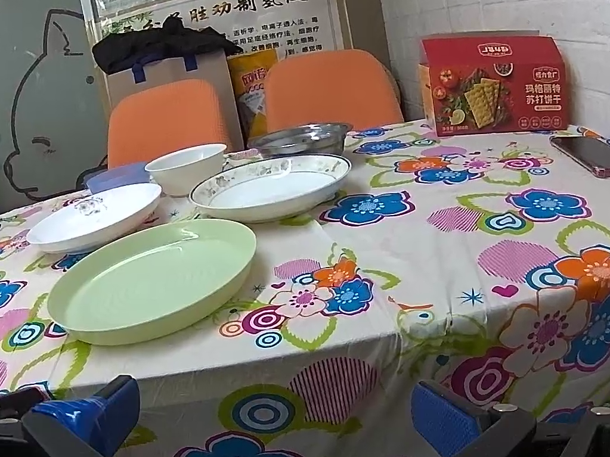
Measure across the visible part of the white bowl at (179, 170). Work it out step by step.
True size ≈ 9.6 cm
Edges: (155, 182), (223, 158)
Size in pixels = √((223 − 155)² + (182 − 158)²) = 72 px
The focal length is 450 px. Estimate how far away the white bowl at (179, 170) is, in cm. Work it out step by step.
Depth = focal length × true size ÷ size in pixels = 450 × 9.6 ÷ 72 = 60.0 cm
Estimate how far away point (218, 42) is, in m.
1.329
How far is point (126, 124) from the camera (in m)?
1.165
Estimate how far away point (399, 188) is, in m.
0.461
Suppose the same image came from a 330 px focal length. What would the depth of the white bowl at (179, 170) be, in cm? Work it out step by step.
Depth = focal length × true size ÷ size in pixels = 330 × 9.6 ÷ 72 = 44.0 cm
